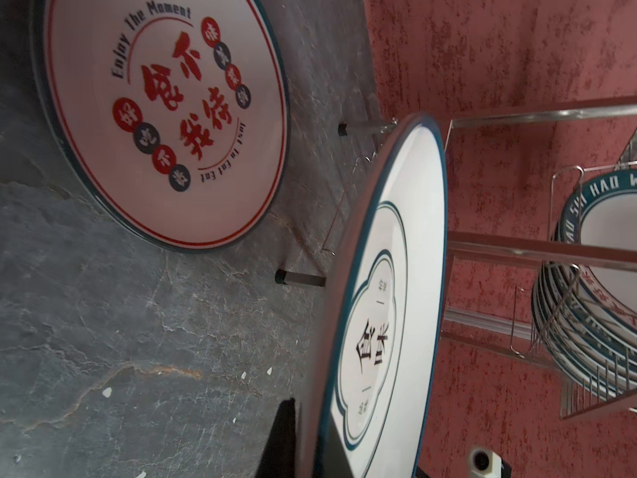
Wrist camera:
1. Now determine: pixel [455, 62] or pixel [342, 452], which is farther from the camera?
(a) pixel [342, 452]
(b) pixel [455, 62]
(b)
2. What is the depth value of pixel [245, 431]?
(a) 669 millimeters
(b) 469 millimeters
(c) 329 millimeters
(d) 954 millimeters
(c)
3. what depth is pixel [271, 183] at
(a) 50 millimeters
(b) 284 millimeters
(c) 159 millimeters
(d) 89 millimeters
(b)
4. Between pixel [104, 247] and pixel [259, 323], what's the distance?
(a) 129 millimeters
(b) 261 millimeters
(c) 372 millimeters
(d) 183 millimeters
(d)
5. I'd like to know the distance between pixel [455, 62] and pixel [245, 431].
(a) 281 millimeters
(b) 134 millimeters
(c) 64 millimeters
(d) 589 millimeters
(d)
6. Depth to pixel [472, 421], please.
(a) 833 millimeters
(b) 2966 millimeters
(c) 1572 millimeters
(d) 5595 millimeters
(a)
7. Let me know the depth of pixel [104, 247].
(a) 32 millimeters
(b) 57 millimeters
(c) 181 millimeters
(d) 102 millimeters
(c)
